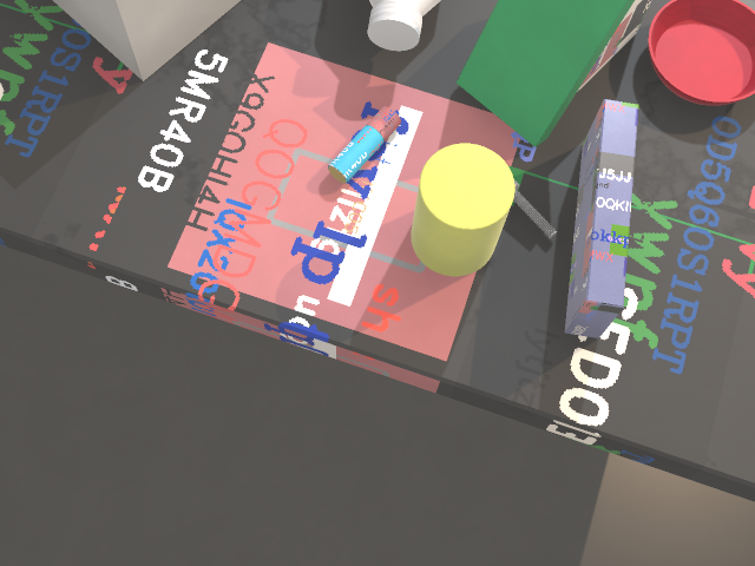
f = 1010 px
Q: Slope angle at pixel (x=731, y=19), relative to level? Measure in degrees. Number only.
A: 61
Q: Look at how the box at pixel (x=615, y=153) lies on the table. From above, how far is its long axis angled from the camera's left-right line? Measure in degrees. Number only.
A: 81
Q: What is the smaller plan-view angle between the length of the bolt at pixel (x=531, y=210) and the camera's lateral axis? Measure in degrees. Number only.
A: 50
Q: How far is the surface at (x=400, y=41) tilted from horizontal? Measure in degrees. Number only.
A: 90
